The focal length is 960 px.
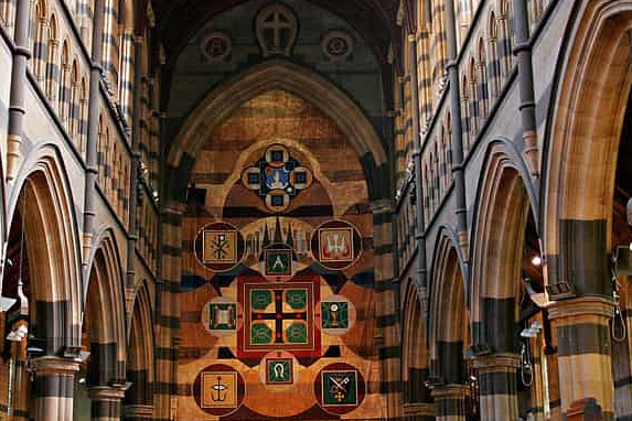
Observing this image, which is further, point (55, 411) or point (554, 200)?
point (55, 411)

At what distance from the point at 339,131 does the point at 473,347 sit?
51.8ft

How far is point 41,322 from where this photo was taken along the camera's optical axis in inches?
648

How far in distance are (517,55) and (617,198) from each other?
6.88 meters

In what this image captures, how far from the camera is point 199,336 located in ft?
98.5

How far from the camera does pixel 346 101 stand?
30808mm

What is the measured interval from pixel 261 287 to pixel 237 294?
2.67 ft

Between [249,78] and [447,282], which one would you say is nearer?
[447,282]

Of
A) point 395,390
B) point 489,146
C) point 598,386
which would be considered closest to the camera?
point 598,386

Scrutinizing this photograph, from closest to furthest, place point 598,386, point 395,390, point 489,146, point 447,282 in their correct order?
point 598,386 < point 489,146 < point 447,282 < point 395,390

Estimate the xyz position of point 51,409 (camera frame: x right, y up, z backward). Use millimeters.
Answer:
(-4660, -3501, -16571)

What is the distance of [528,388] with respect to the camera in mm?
26318

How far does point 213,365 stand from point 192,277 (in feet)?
9.51

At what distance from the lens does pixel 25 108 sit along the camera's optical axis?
13.9 metres

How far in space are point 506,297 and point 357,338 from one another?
1381 centimetres

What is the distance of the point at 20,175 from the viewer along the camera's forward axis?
13.7 m

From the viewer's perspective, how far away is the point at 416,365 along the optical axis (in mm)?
26738

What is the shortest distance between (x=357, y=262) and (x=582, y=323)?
1894 cm

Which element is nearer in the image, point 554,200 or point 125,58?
point 554,200

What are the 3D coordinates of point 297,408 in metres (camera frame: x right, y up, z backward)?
(-0.58, -6.13, -29.47)

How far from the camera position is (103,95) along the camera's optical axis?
19902mm

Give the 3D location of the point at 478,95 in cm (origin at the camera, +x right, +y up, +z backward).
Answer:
(290, 206, -1750)

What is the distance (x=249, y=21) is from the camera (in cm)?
3131
